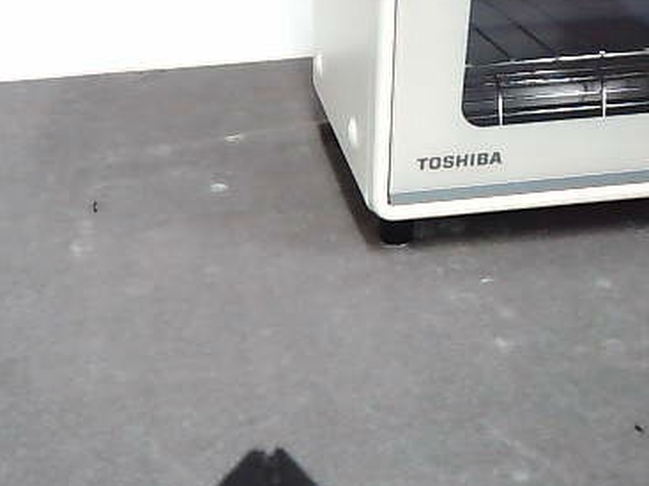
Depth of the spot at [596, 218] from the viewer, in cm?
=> ~45.2 cm.
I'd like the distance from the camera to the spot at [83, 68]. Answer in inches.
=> ~26.8 in.
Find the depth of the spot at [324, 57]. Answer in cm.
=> ~49.9 cm.
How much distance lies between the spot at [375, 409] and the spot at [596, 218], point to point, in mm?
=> ~203 mm.
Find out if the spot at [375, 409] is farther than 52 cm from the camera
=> No.
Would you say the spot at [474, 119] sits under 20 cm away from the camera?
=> No.
